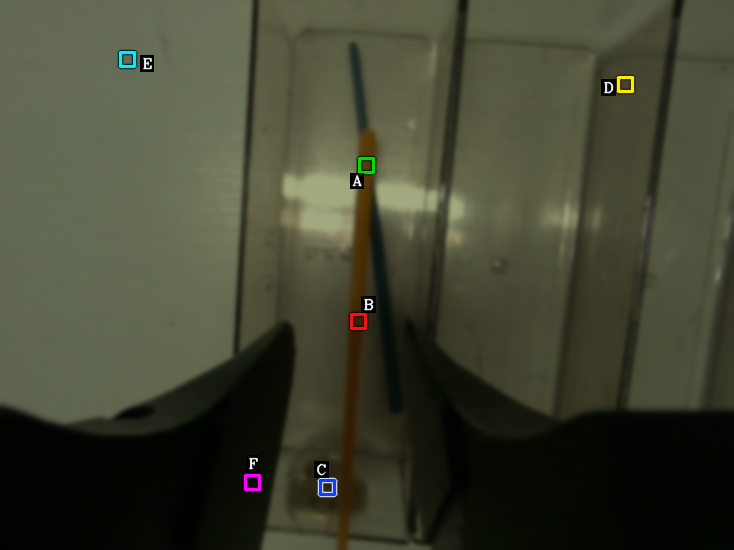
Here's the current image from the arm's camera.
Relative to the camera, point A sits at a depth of 22.8cm.
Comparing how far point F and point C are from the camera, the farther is point C.
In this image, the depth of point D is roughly 22.2cm.
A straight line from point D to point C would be 24.7cm long.
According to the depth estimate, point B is 23.9cm from the camera.
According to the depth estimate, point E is 23.0cm from the camera.
